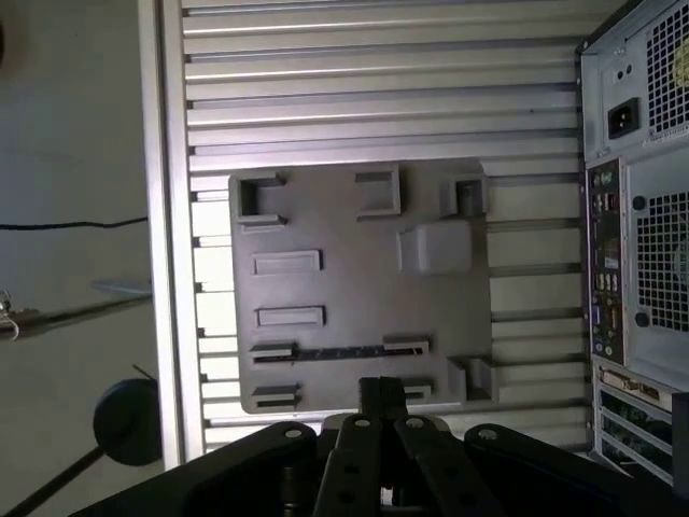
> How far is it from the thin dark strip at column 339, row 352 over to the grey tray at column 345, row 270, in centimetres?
6.9
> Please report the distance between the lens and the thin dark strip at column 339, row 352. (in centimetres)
35.7
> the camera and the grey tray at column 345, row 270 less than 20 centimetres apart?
no
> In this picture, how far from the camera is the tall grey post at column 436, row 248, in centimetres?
22.3
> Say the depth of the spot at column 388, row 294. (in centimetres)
36.0
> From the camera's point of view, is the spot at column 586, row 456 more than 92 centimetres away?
no
